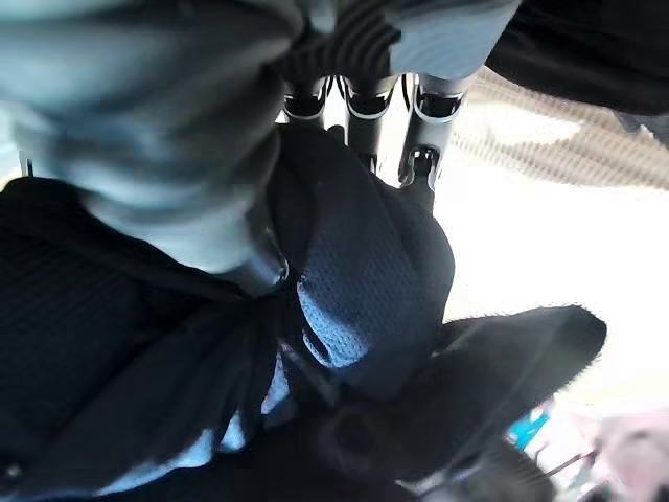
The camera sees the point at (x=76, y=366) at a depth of 6.6 centimetres.
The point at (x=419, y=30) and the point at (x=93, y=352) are 8.9 centimetres apart.
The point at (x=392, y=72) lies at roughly 6.9 centimetres from the camera.
